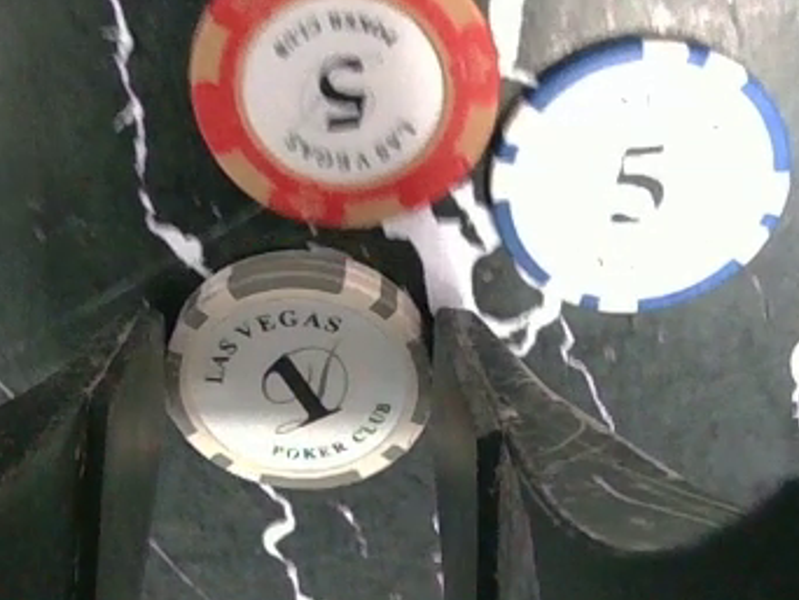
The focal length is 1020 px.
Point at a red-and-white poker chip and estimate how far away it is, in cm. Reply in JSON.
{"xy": [346, 78], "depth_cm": 13.0}
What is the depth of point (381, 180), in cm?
13.7
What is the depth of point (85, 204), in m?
0.143
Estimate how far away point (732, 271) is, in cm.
14.6
